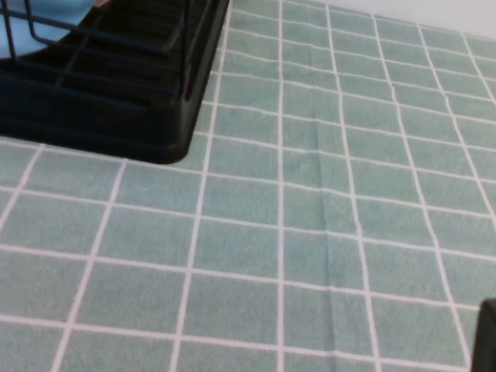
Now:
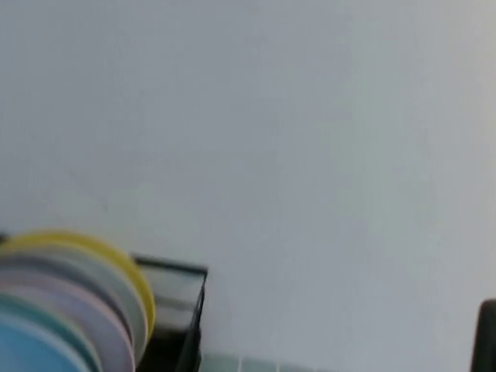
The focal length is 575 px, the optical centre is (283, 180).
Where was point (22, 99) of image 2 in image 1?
out of view
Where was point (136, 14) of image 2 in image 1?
out of view
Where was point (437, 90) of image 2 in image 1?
out of view
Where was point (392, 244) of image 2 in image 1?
out of view
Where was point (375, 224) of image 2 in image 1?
out of view
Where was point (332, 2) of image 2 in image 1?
out of view
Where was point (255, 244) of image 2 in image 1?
out of view
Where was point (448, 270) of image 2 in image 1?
out of view
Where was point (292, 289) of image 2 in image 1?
out of view
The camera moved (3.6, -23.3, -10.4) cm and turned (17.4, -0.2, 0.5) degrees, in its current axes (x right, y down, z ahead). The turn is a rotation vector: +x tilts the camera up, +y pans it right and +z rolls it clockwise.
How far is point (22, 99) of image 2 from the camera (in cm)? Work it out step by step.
In image 1: out of view, so can't triangulate
Depth ≈ 52.4 cm
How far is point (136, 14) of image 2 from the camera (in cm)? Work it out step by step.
In image 1: out of view, so can't triangulate
Depth ≈ 49.8 cm
